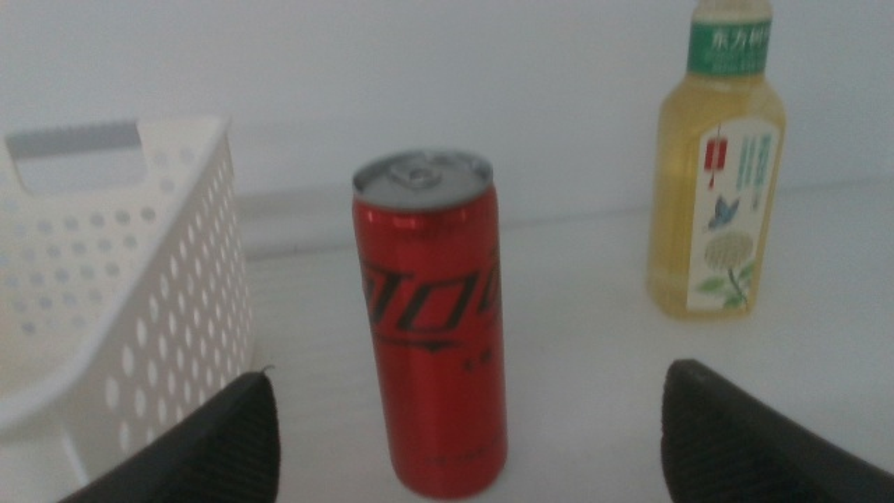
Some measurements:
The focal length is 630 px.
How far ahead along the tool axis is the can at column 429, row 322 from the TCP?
0.106 m
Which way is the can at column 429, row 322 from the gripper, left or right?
Left
